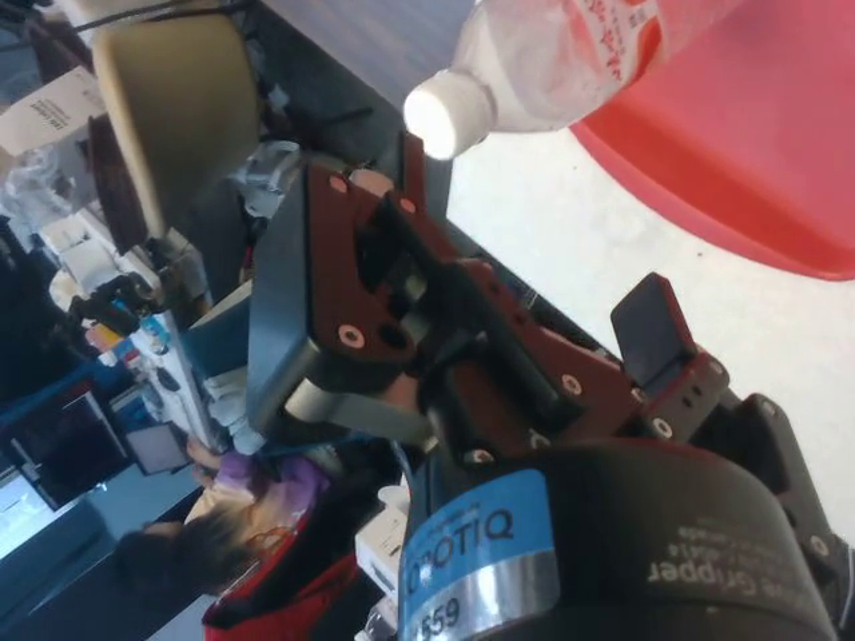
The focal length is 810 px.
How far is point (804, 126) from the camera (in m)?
0.467
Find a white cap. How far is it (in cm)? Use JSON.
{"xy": [449, 110], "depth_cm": 31.9}
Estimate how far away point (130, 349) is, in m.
2.808
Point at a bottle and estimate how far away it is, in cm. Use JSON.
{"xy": [539, 63], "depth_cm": 33.5}
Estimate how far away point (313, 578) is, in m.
2.723
